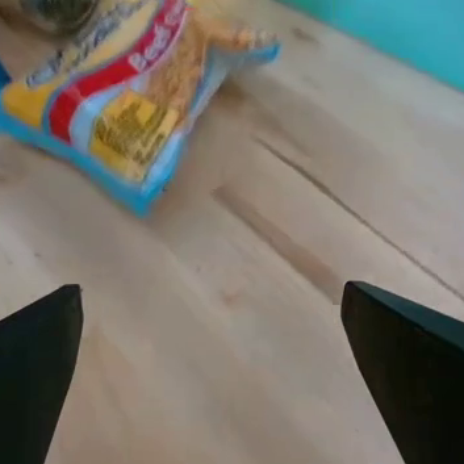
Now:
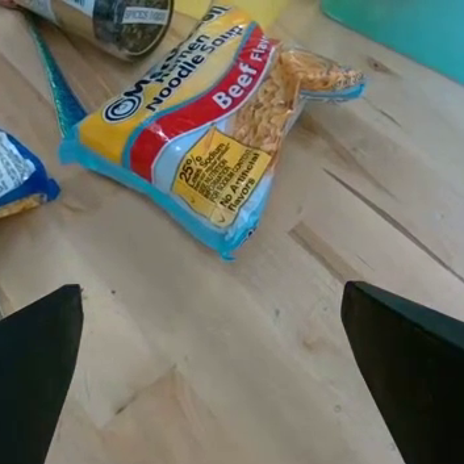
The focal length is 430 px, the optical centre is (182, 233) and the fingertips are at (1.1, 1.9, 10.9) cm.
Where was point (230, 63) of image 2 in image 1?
[145, 26]
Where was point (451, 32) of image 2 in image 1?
out of view
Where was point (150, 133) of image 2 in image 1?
[66, 95]
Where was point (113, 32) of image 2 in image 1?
[38, 2]
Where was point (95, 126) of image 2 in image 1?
[16, 93]
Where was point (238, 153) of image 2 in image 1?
[149, 110]
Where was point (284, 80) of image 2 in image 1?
[196, 40]
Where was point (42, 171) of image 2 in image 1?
out of view
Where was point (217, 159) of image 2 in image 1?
[129, 117]
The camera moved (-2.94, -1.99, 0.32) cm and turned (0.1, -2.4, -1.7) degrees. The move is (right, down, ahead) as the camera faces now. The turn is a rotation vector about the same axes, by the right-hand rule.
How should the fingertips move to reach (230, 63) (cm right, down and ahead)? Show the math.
Match in image 1: (145, 26)
Lens distortion: small
With the camera's turn undone = (145, 26) rotated by (-0.1, 2.4, 1.7) degrees = (169, 27)
Parallax in x = 169 − 230 = -61 px
Pixels from centre = 169 − 182 = -13 px
Depth = (focal length × move right − pixels from centre × move ahead) ÷ parallax = (430 × (-2.94) − (-13) × 0.32) ÷ (-61) = (-1264.2 − (-4.16)) ÷ (-61) = -1260.04 ÷ (-61) = 20.7 cm
Right of the camera = (x − centre x) × depth ÷ focal length = (230 − 182) × 20.7 ÷ 430 = 2.3 cm
Down from the camera = (y − centre y) × depth ÷ focal length = (63 − 233) × 20.7 ÷ 430 = -8.2 cm
Offset = (right, down, depth) − fingertips = (2.3, -8.2, 20.7) − (1.1, 1.9, 10.9) = (1.2, -10.1, 9.8) cm
Between the fingers? no
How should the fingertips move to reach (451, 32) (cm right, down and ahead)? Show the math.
Match in image 1: out of view, so can't triangulate
Depth by eye ≈ 23.9 cm
Right of the camera ≈ 15.2 cm
Down from the camera ≈ -11.3 cm
Offset = (right, down, depth) − fingertips = (15.2, -11.3, 23.9) − (1.1, 1.9, 10.9) = (14.1, -13.2, 13.0) cm
Between the fingers? no
